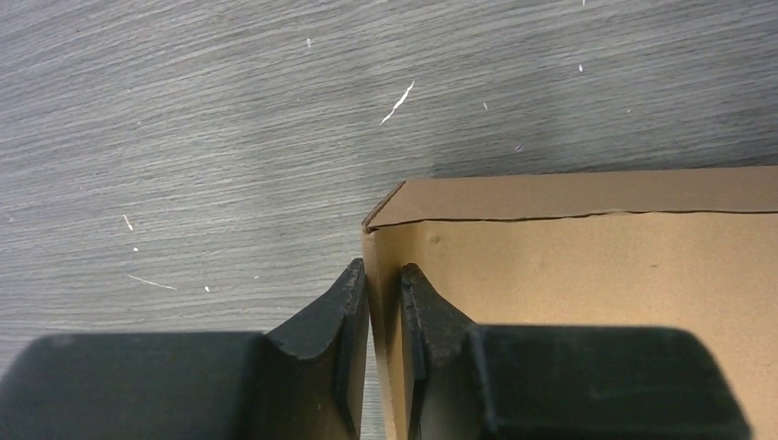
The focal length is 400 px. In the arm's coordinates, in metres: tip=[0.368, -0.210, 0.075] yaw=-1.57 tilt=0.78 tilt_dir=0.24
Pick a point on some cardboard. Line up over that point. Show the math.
Cardboard: at (601, 247)
Going straight down, the gripper lands at: (409, 243)
Offset right in the picture ≈ 0.088 m
Offset up in the picture ≈ 0.003 m
Picture right, in the arm's axes = (cos(yaw), sin(yaw)) = (cos(-1.57), sin(-1.57)) = (0.001, -1.000)
Picture up, in the arm's axes = (-sin(yaw), cos(yaw)) = (1.000, 0.001)
Move = offset right * picture right + offset up * picture up = 0.088 * (0.001, -1.000) + 0.003 * (1.000, 0.001) = (0.003, -0.088) m
Goal = tip + move = (0.368, -0.210) + (0.003, -0.088) = (0.371, -0.298) m
Distance to move = sqrt(0.003^2 + (-0.088)^2) = 0.088 m
Lined up to begin with (within 0.02 m)? 0.088 >= 0.02, so no
